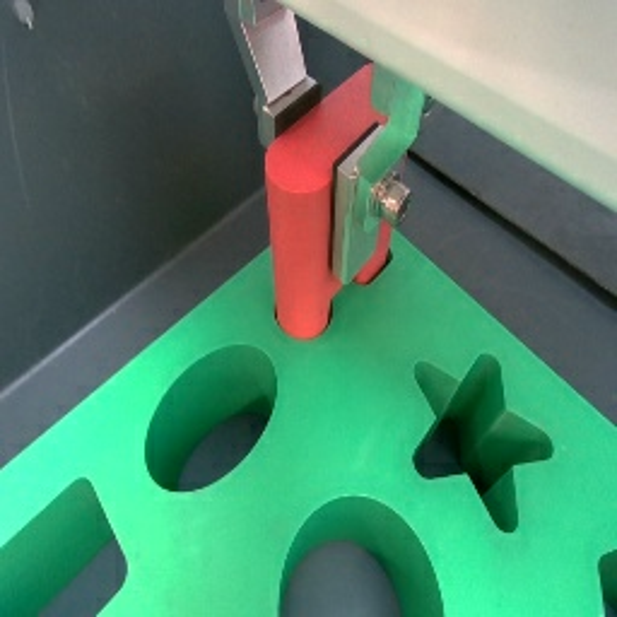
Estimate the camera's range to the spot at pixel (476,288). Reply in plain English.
24.8 cm.
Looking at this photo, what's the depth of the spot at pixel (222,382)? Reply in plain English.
17.3 cm or so.
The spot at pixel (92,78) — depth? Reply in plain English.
About 18.5 cm from the camera.
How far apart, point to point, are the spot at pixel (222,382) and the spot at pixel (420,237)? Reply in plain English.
That's roughly 16.6 cm.
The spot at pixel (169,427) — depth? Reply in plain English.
15.7 cm or so.
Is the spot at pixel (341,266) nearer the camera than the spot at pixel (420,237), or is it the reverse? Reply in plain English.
The spot at pixel (341,266) is closer to the camera.
